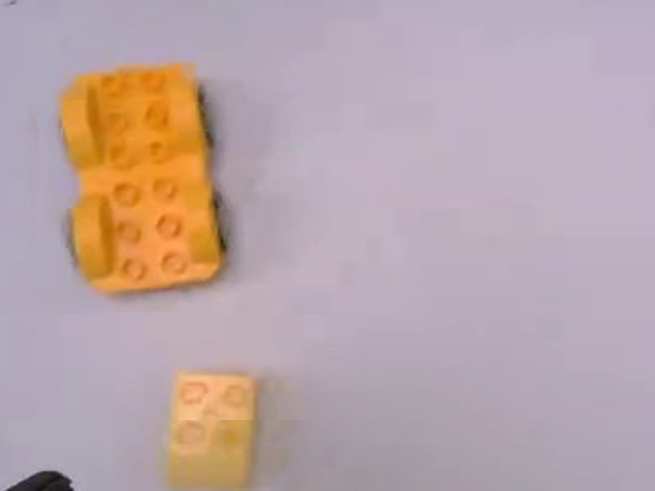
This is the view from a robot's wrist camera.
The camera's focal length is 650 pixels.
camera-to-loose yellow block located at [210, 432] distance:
25.5 cm
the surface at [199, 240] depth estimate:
26.5 cm
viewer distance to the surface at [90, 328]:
28.4 cm
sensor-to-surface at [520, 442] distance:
28.1 cm
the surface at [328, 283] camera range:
29.2 cm
